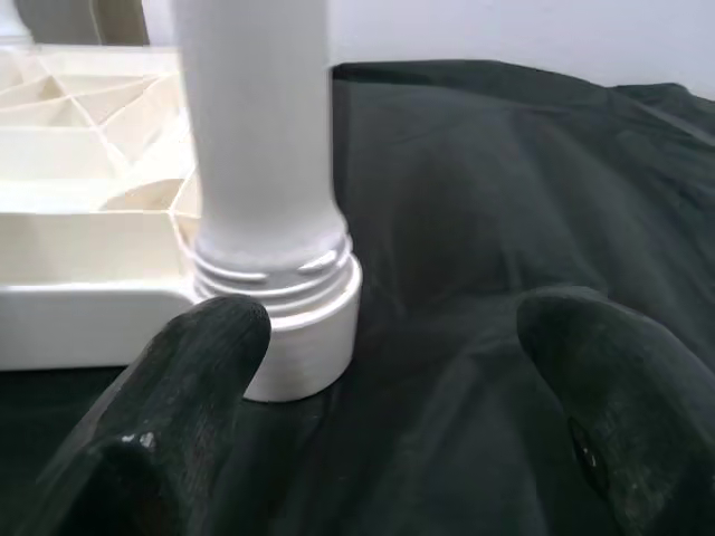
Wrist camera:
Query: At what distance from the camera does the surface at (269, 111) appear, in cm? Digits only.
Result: 11
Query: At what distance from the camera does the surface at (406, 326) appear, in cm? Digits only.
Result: 19
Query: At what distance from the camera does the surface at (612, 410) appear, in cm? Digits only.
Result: 7
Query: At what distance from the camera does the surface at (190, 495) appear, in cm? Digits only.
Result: 6
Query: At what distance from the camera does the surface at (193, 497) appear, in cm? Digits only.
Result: 6
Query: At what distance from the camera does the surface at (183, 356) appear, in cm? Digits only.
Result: 7
